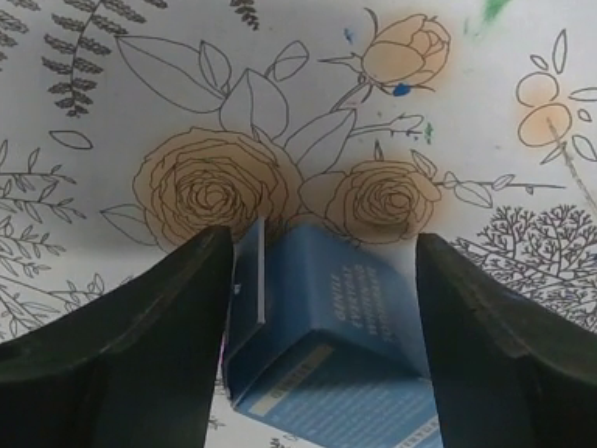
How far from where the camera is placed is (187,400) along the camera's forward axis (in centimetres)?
10.7

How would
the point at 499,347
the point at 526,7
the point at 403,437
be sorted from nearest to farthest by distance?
1. the point at 499,347
2. the point at 526,7
3. the point at 403,437

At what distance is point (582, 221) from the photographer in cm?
15.7

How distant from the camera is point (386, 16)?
122 mm

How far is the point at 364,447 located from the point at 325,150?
0.07 meters

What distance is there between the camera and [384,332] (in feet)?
0.45

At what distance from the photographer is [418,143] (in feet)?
0.46

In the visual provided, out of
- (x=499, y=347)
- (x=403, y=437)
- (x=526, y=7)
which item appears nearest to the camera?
(x=499, y=347)

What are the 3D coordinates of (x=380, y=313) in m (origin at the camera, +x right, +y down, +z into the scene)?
(0.019, 0.020, 0.141)

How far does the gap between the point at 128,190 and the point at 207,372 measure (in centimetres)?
5.0

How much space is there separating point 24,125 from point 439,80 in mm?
93

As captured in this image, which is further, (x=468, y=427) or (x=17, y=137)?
(x=17, y=137)

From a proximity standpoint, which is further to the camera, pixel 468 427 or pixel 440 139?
pixel 440 139

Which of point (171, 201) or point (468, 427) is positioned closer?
point (468, 427)

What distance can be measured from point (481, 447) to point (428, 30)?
0.08 m

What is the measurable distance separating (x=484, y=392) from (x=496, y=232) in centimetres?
8.2

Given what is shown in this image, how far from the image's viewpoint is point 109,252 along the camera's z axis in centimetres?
16.0

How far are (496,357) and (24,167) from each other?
115mm

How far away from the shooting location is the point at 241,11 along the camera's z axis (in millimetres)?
121

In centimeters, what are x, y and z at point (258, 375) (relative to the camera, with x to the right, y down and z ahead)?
(-0.8, 3.1, 12.9)

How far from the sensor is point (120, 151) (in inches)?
5.56

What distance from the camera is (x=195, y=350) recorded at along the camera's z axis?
11.1 cm

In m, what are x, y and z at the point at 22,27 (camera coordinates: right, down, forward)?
(-0.056, -0.040, 0.122)
